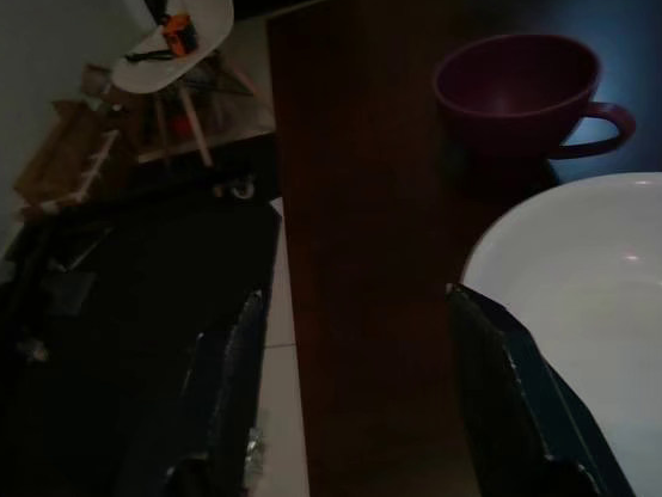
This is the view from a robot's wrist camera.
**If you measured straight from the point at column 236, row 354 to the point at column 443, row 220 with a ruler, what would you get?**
about 24.3 cm

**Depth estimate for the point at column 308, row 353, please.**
about 26.7 cm

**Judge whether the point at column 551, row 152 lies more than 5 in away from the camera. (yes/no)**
yes

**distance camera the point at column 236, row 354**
about 8.4 cm

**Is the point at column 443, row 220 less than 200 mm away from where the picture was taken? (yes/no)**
no

